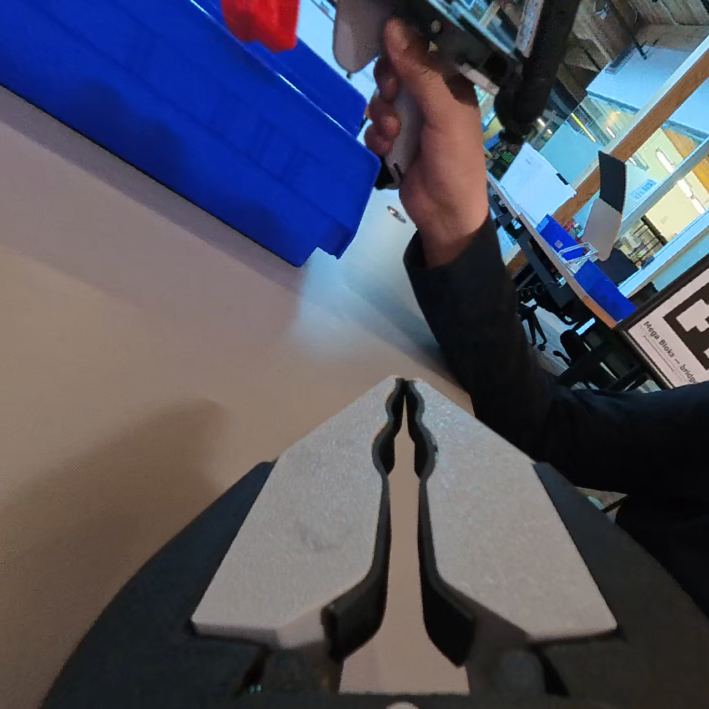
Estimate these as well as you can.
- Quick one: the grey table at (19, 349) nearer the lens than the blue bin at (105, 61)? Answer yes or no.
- Yes.
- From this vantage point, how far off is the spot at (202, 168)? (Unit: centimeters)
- Depth: 32.7 cm.
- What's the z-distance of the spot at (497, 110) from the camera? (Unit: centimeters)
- About 35.4 cm from the camera.
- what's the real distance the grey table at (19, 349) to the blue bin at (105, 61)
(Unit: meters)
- It's about 0.192 m.
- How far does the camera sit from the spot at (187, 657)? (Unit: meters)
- About 0.058 m from the camera.
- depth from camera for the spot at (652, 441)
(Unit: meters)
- Maybe 0.386 m.
